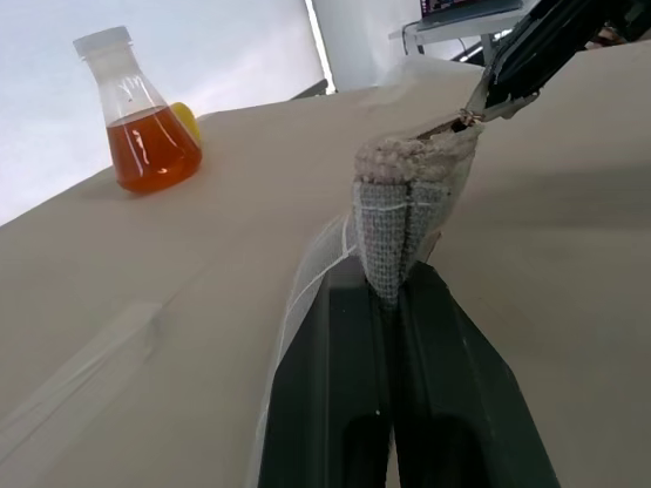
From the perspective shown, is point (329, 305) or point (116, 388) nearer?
point (329, 305)

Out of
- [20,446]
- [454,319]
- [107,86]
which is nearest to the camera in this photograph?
[454,319]

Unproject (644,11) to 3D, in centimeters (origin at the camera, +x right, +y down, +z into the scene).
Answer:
(13.8, -10.1, 19.4)

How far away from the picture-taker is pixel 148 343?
296mm

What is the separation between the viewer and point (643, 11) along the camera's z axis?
7.66 inches

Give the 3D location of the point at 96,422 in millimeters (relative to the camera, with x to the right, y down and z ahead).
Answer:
(-122, 96, 248)

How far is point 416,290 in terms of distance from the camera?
0.07 m

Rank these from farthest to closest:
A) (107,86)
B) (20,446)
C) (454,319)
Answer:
1. (107,86)
2. (20,446)
3. (454,319)

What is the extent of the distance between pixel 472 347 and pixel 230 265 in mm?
298

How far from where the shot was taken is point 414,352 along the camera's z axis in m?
0.07

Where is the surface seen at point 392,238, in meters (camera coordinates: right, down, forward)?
(0.011, -0.001, 0.074)

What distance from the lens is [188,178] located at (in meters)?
0.59

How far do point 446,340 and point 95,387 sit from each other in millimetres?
267

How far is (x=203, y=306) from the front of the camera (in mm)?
312

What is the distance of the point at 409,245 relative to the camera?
0.07 metres

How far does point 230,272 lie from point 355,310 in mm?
281

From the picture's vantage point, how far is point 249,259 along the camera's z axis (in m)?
0.35

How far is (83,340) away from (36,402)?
52 mm

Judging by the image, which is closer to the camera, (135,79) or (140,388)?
(140,388)

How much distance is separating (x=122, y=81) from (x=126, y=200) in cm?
14.5

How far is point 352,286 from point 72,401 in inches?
10.24

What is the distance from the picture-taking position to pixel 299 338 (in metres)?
0.07

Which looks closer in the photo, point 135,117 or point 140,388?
point 140,388
